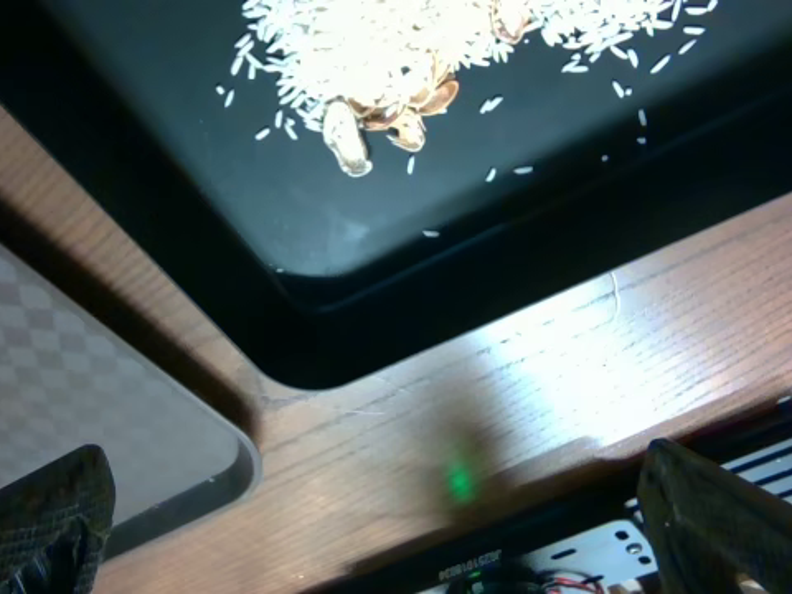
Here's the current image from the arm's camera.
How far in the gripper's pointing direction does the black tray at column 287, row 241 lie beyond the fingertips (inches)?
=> 5.3 inches.
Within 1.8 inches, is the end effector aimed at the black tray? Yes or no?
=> Yes.
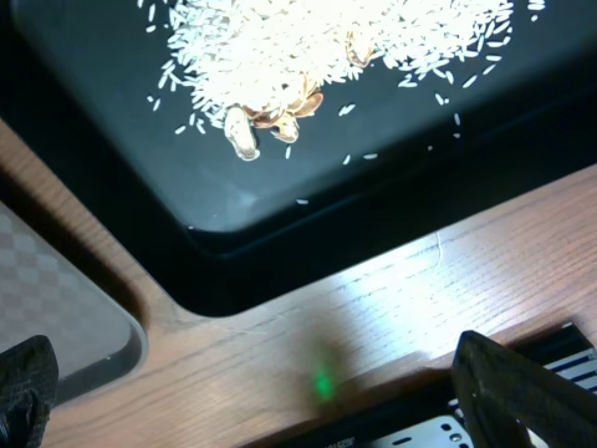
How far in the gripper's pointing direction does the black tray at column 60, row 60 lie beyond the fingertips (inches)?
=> 4.8 inches.
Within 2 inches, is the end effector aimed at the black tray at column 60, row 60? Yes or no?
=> No.
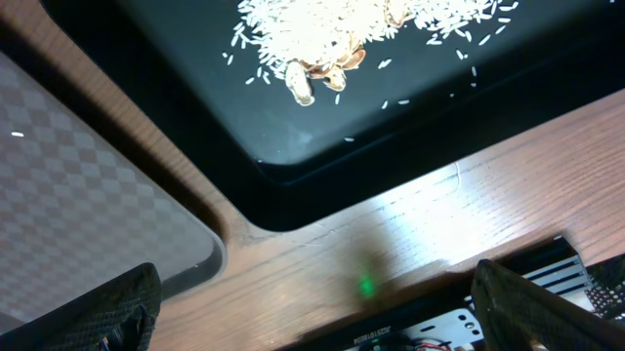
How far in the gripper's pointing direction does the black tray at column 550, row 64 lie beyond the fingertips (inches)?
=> 4.8 inches.
